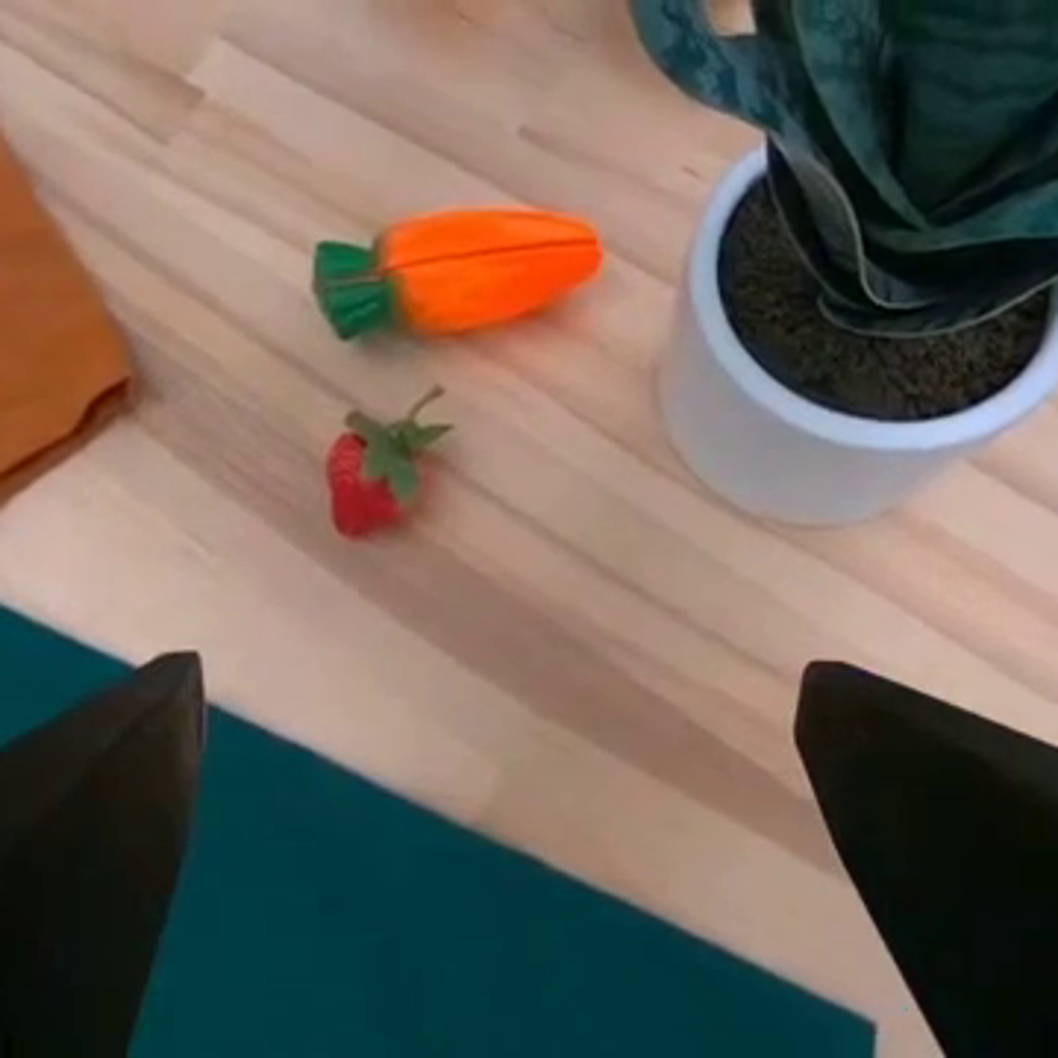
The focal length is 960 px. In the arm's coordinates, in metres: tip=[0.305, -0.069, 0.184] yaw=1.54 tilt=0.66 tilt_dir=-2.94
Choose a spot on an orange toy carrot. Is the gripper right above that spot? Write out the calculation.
Orange toy carrot: pixel (471, 265)
Going straight down, the gripper lands at: (550, 768)
Gap right in the picture ≈ -0.017 m
Gap up in the picture ≈ 0.153 m
Picture right, in the arm's axes = (cos(yaw), sin(yaw)) = (cos(1.54), sin(1.54)) = (0.031, 1.000)
Picture up, in the arm's axes = (-sin(yaw), cos(yaw)) = (-1.000, 0.031)
Move = gap right × picture right + gap up × picture up = -0.017 × (0.031, 1.000) + 0.153 × (-1.000, 0.031) = (-0.154, -0.012) m
Target = tip + move = (0.305, -0.069) + (-0.154, -0.012) = (0.151, -0.081) m
Distance to move = √((-0.154)² + (-0.012)²) = 0.154 m
Lined up (within 0.02 m)? 0.154 ≥ 0.02, so no
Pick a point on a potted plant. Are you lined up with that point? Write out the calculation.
Potted plant: pixel (1006, 133)
Going straight down, the gripper lands at: (550, 768)
Gap right in the picture ≈ 0.091 m
Gap up in the picture ≈ 0.105 m
Picture right, in the arm's axes = (cos(yaw), sin(yaw)) = (cos(1.54), sin(1.54)) = (0.031, 1.000)
Picture up, in the arm's axes = (-sin(yaw), cos(yaw)) = (-1.000, 0.031)
Move = gap right × picture right + gap up × picture up = 0.091 × (0.031, 1.000) + 0.105 × (-1.000, 0.031) = (-0.102, 0.094) m
Target = tip + move = (0.305, -0.069) + (-0.102, 0.094) = (0.203, 0.025) m
Distance to move = √((-0.102)² + 0.094²) = 0.139 m
Lined up (within 0.02 m)? 0.139 ≥ 0.02, so no
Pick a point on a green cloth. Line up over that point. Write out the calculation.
Green cloth: pixel (371, 936)
Going straight down, the gripper lands at: (550, 768)
Gap right in the picture ≈ -0.054 m
Gap up in the picture ≈ -0.048 m
Picture right, in the arm's axes = (cos(yaw), sin(yaw)) = (cos(1.54), sin(1.54)) = (0.031, 1.000)
Picture up, in the arm's axes = (-sin(yaw), cos(yaw)) = (-1.000, 0.031)
Move = gap right × picture right + gap up × picture up = -0.054 × (0.031, 1.000) + (-0.048) × (-1.000, 0.031) = (0.046, -0.055) m
Target = tip + move = (0.305, -0.069) + (0.046, -0.055) = (0.351, -0.124) m
Distance to move = √(0.046² + (-0.055)²) = 0.072 m
Lined up already (within 0.02 m)? 0.072 ≥ 0.02, so no
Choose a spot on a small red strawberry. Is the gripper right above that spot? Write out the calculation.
Small red strawberry: pixel (371, 468)
Going straight down, the gripper lands at: (550, 768)
Gap right in the picture ≈ -0.048 m
Gap up in the picture ≈ 0.087 m
Picture right, in the arm's axes = (cos(yaw), sin(yaw)) = (cos(1.54), sin(1.54)) = (0.031, 1.000)
Picture up, in the arm's axes = (-sin(yaw), cos(yaw)) = (-1.000, 0.031)
Move = gap right × picture right + gap up × picture up = -0.048 × (0.031, 1.000) + 0.087 × (-1.000, 0.031) = (-0.088, -0.045) m
Target = tip + move = (0.305, -0.069) + (-0.088, -0.045) = (0.217, -0.114) m
Distance to move = √((-0.088)² + (-0.045)²) = 0.099 m
Lined up (within 0.02 m)? 0.099 ≥ 0.02, so no
